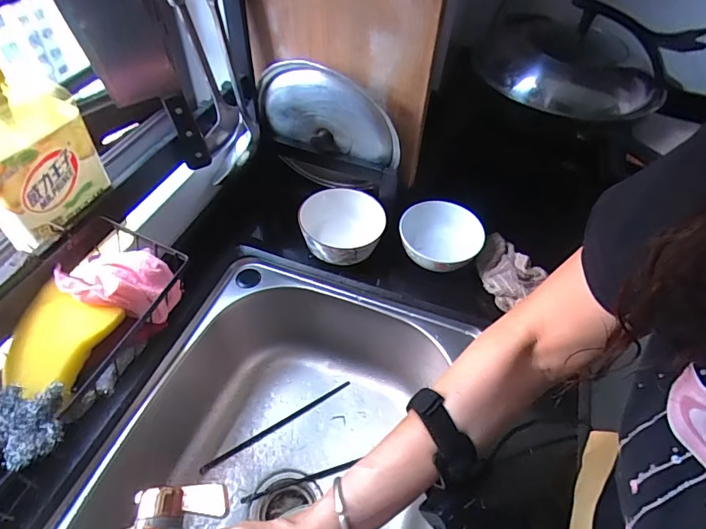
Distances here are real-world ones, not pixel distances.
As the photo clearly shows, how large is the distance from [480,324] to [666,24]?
788 mm

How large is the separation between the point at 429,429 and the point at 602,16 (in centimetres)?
74.6

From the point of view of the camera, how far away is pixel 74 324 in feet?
1.242

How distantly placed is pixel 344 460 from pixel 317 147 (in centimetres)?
48.7

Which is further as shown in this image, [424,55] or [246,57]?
[246,57]

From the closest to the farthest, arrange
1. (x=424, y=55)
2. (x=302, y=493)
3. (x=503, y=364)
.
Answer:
(x=503, y=364) < (x=424, y=55) < (x=302, y=493)

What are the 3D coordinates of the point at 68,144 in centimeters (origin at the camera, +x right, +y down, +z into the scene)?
(-26.2, -11.1, 40.7)

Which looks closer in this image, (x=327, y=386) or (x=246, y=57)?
(x=246, y=57)

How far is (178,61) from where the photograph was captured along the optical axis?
0.652m

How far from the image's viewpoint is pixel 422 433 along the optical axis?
344mm

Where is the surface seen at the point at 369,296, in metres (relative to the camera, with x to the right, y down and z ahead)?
(0.025, 0.049, 0.672)

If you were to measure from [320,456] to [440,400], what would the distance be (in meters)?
0.423

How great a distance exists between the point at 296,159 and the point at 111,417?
1.419 feet

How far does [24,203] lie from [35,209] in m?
0.010

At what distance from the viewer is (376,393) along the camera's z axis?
764 mm

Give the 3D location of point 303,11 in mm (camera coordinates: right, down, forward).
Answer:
(-59, -300, 523)

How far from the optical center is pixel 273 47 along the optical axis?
0.607 metres

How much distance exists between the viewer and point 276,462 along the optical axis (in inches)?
27.31

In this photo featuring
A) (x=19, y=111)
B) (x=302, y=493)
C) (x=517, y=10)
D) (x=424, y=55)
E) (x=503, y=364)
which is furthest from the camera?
(x=517, y=10)

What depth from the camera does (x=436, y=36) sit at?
1.697ft

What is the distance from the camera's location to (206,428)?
707 mm

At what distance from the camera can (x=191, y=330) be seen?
2.082 feet

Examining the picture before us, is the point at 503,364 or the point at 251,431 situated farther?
the point at 251,431
